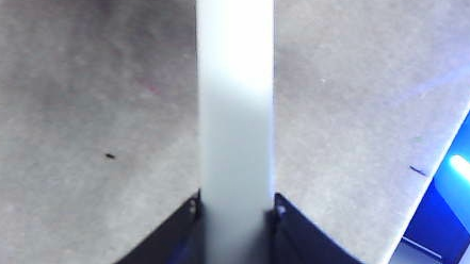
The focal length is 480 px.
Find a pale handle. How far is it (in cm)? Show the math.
Pixel: (235, 69)
Opposite edges: (198, 111), (271, 111)
Apparent span = 271 - 198 = 73 px
Actual span ≈ 1.7 cm
Depth = focal length · actual span / apparent span = 480 · 1.7 / 73 = 11.2 cm
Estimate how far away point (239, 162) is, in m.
0.112
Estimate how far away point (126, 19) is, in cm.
25.4
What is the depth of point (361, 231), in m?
0.246
